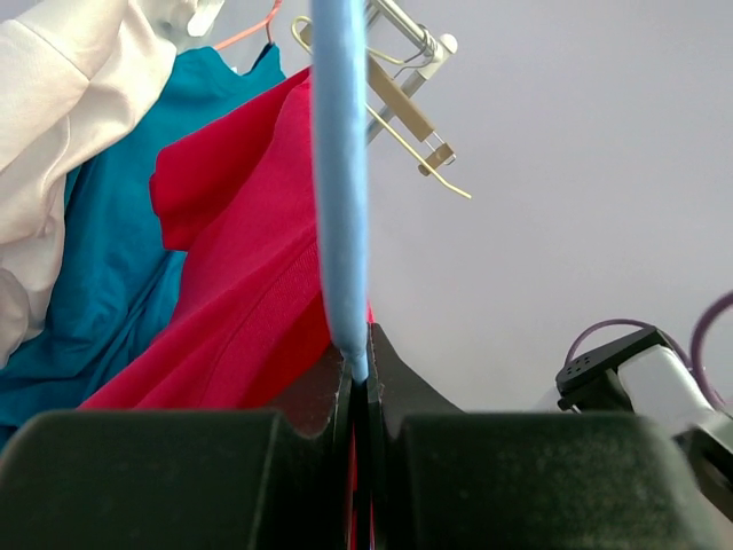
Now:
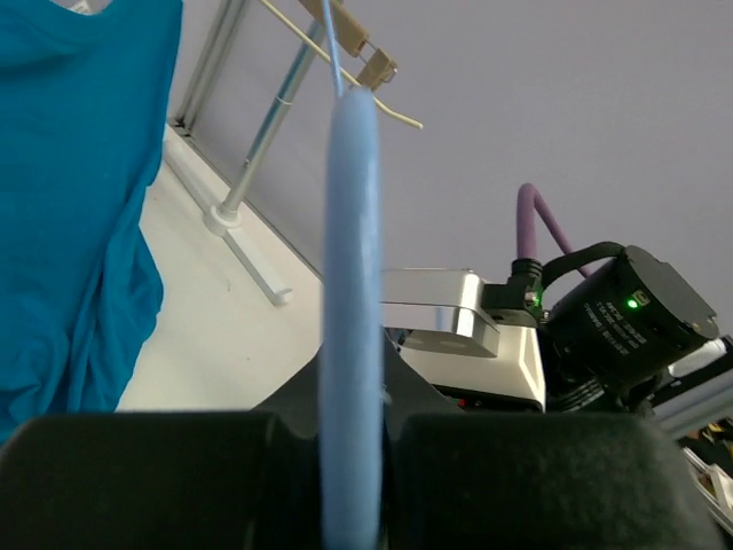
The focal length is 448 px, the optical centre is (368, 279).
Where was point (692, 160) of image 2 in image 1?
[671, 274]
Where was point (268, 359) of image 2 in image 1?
hidden
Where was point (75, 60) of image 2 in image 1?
[219, 102]
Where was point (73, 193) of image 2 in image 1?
hidden
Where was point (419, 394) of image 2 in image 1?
on the gripper
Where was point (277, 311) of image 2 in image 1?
hidden
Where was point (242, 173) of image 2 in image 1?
hidden
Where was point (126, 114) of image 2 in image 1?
hidden
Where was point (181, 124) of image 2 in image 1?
hidden
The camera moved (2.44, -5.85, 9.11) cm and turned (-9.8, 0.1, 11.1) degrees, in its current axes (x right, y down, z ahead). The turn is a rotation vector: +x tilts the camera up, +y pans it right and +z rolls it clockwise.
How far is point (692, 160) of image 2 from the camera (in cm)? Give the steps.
Same point in image 1: (671, 274)
Lens distortion: small
Without the rotation = (671, 274) rotated by (9.8, -0.1, -11.1) degrees = (664, 137)
Shift in x = 664 - 692 = -28 px
Pixels from centre = 664 - 368 = 296 px
Depth = (focal length * move right - pixels from centre * move ahead) / shift = (448 * 2.44 - 296 * 9.11) / (-28) = (1093.12 - 2696.56) / (-28) = -1603.44 / (-28) = 57.3 cm
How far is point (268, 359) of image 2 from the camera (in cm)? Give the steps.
Same point in image 1: hidden, so can't triangulate
Depth by eye ≈ 63.7 cm
